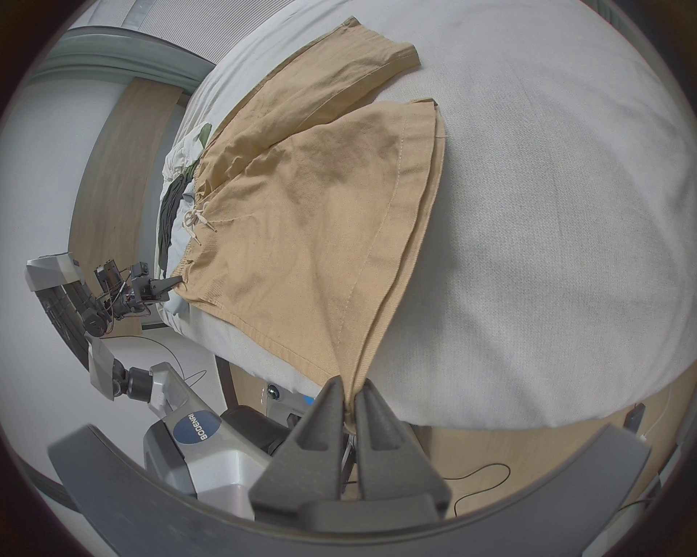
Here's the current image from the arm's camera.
how far away is the spot at (224, 260) from the camera in this shot
Measure in mm. Digits only.
Answer:
258
Q: distance between the spot at (250, 420) and the spot at (184, 247)? Measure in mm. Digits only.
Answer:
449
whether the spot at (331, 262) is farther from the viewer than the spot at (184, 247)
Answer:
Nope.
